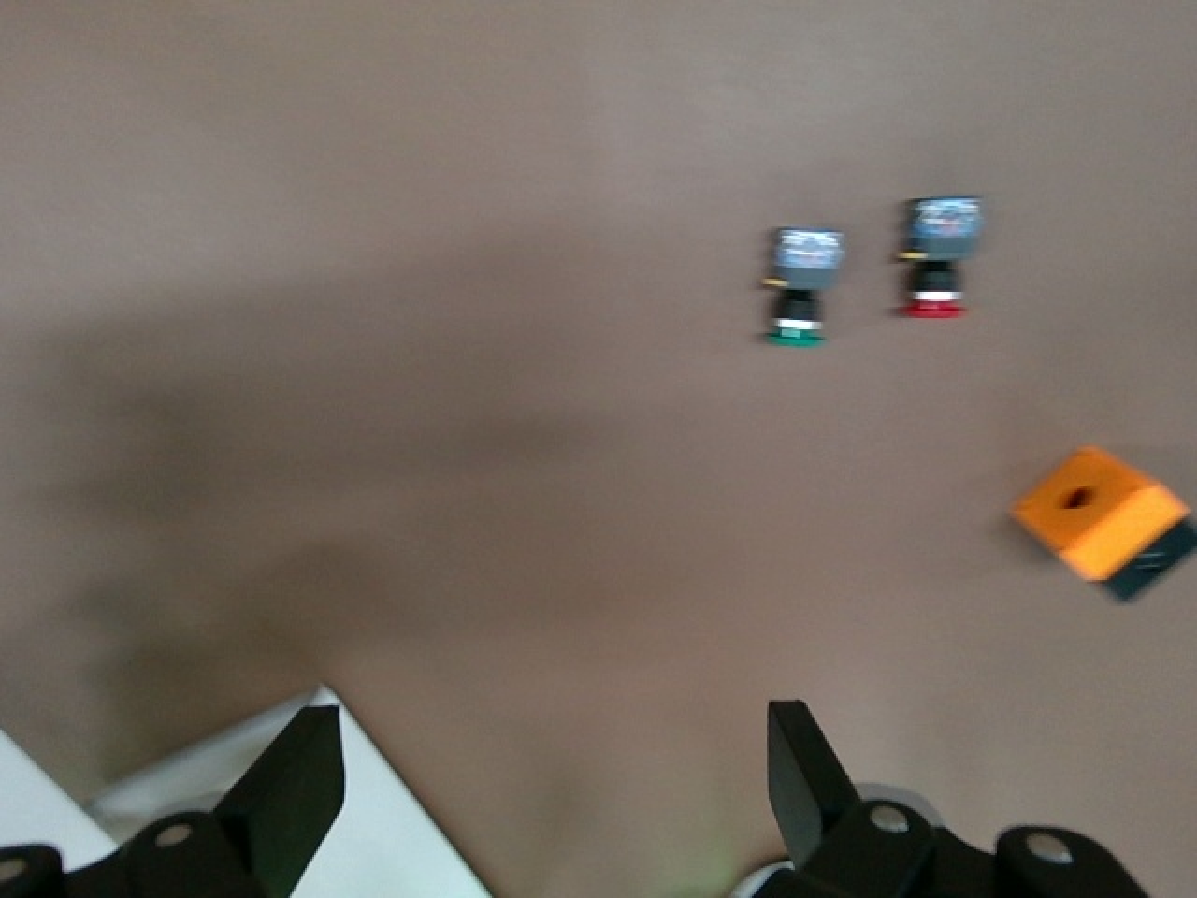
How wide is the orange block at pixel (1100,517), so I know how far to open the claw?
76 mm
From this vantage point, how far off is the orange block at pixel (1100,517)?
486 mm
